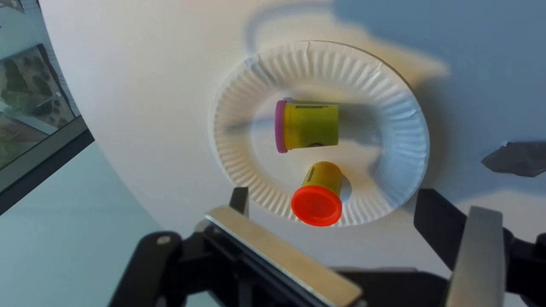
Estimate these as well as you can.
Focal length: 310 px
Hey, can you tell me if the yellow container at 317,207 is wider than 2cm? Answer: yes
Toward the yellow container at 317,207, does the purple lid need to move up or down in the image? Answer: down
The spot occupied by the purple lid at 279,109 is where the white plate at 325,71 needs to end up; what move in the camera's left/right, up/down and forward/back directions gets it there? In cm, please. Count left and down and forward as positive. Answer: (3.9, 3.2, 0.3)
